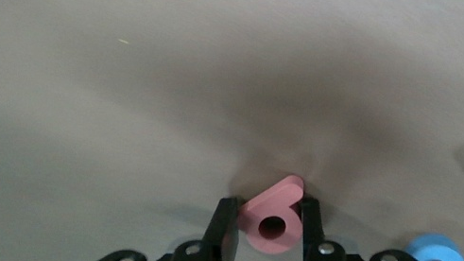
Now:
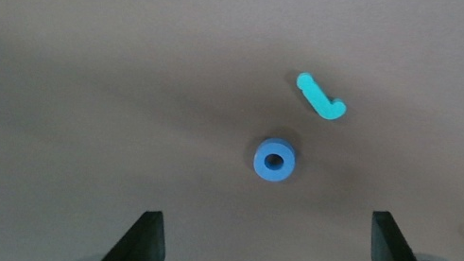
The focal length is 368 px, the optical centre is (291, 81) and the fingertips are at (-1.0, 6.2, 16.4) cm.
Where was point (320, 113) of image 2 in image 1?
out of view
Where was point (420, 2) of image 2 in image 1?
out of view
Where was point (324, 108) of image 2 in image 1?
out of view
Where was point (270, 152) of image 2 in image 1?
[432, 257]
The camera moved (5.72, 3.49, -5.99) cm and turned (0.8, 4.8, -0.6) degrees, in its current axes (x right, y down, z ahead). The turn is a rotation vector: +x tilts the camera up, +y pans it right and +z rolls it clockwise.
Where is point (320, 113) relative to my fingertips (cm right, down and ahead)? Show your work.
Match in image 1: out of view, so can't triangulate
Depth ≈ 21.0 cm
Right of the camera = (x − centre x) × depth / focal length = (320 − 291) × 21.0 / 368 = 1.7 cm
Down from the camera = (y − centre y) × depth / focal length = (113 − 81) × 21.0 / 368 = 1.8 cm
From the fingertips = (right, down, depth) − fingertips = (1.7, 1.8, 21.0) − (-1.0, 6.2, 16.4) = (2.7, -4.4, 4.6) cm
Is that point where the fingertips would close? no
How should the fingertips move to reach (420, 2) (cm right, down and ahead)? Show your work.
Match in image 1: out of view, so can't triangulate
Depth ≈ 20.6 cm
Right of the camera = (x − centre x) × depth / focal length = (420 − 291) × 20.6 / 368 = 7.2 cm
Down from the camera = (y − centre y) × depth / focal length = (2 − 81) × 20.6 / 368 = -4.4 cm
From the fingertips = (right, down, depth) − fingertips = (7.2, -4.4, 20.6) − (-1.0, 6.2, 16.4) = (8.2, -10.6, 4.2) cm
Is that point where the fingertips would close? no
